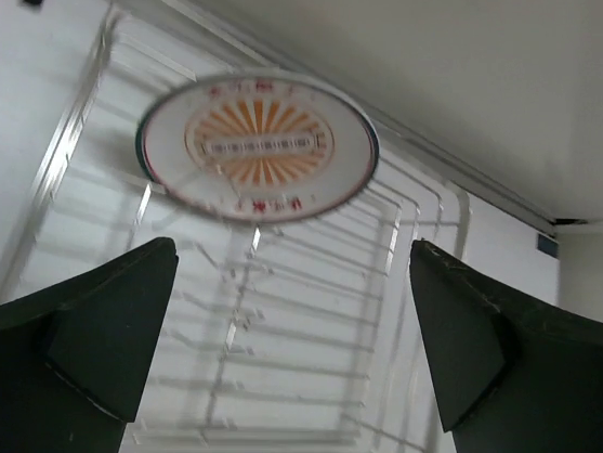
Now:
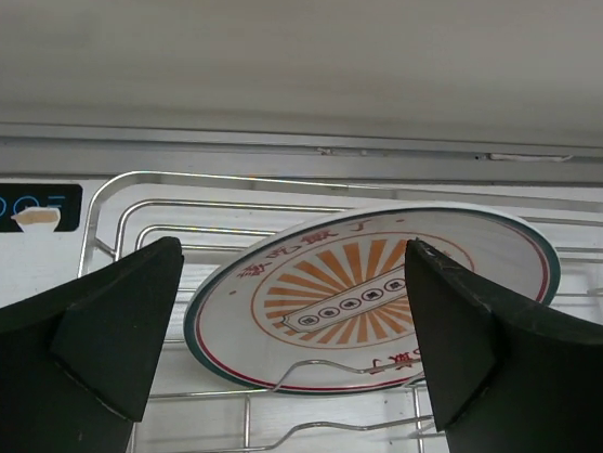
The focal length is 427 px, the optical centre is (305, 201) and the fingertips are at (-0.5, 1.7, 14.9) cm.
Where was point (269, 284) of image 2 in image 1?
[212, 107]
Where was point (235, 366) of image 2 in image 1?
[154, 165]
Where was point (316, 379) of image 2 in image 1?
[198, 198]
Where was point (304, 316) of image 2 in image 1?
[217, 144]
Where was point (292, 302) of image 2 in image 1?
[216, 129]
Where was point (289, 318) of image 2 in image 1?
[207, 140]
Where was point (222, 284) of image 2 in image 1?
[189, 93]
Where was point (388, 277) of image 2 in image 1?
[284, 137]
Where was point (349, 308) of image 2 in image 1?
[249, 149]
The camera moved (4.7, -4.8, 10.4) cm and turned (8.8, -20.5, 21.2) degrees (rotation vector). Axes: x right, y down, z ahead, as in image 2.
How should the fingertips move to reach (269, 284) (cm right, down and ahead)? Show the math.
Match in image 1: (212, 107)
Lens distortion: small
Corrected for the turn = (212, 107) rotated by (-8.8, 20.5, -21.2) degrees = (349, 185)
Parallax in y = 185 - 284 = -99 px
Pixels from centre = 185 - 201 = -16 px
Depth = (focal length * move down - pixels from centre * move ahead) / parallax = (427 * (-4.8) - (-16) * 10.4) / (-99) = (-2049.6 - (-166.4)) / (-99) = -1883.2 / (-99) = 19.0 cm
Right of the camera = (x - centre x) * depth / focal length = (269 - 305) * 19.0 / 427 = -1.6 cm
Down from the camera = (y - centre y) * depth / focal length = (284 - 201) * 19.0 / 427 = 3.7 cm
From the fingertips = (right, down, depth) - fingertips = (-1.6, 3.7, 19.0) - (-0.5, 1.7, 14.9) = (-1.1, 2.0, 4.1) cm
Between the fingers? no
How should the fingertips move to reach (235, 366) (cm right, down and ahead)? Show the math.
Match in image 1: (154, 165)
Lens distortion: small
Corrected for the turn = (154, 165) rotated by (-8.8, 20.5, -21.2) degrees = (318, 257)
Parallax in y = 257 - 366 = -109 px
Pixels from centre = 257 - 201 = 56 px
Depth = (focal length * move down - pixels from centre * move ahead) / parallax = (427 * (-4.8) - 56 * 10.4) / (-109) = (-2049.6 - 582.4) / (-109) = -2632 / (-109) = 24.1 cm
Right of the camera = (x - centre x) * depth / focal length = (235 - 305) * 24.1 / 427 = -4.0 cm
Down from the camera = (y - centre y) * depth / focal length = (366 - 201) * 24.1 / 427 = 9.3 cm
From the fingertips = (right, down, depth) - fingertips = (-4.0, 9.3, 24.1) - (-0.5, 1.7, 14.9) = (-3.5, 7.6, 9.2) cm
Between the fingers? no
